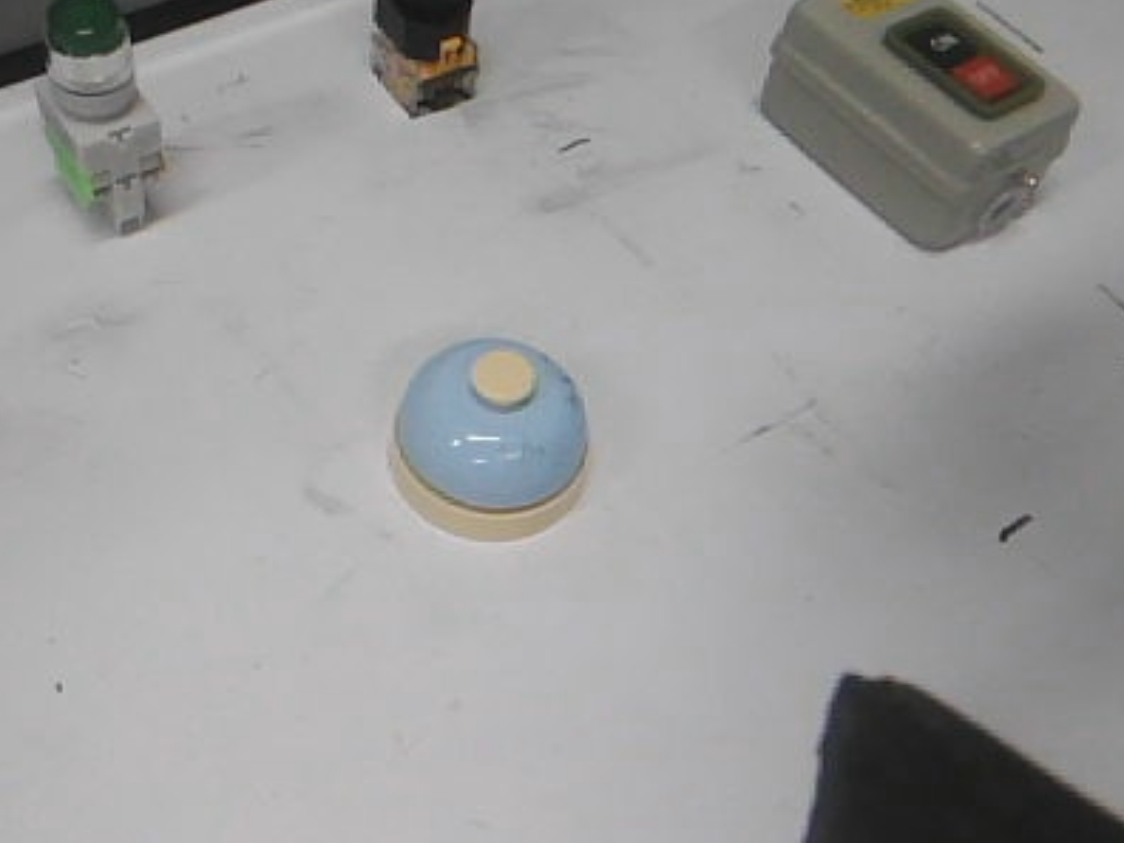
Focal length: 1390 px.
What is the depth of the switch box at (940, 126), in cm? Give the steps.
True size: about 11.0 cm
Endpoints: (789, 11), (1033, 197)
Size in the image = sqrt((1033 - 789)^2 + (197 - 11)^2) = 307 px
Distance = focal length * true size / size in the image = 1390 * 11.0 / 307 = 49.8 cm
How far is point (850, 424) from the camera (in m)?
0.461
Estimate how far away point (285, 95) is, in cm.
54.1
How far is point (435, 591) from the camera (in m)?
0.414
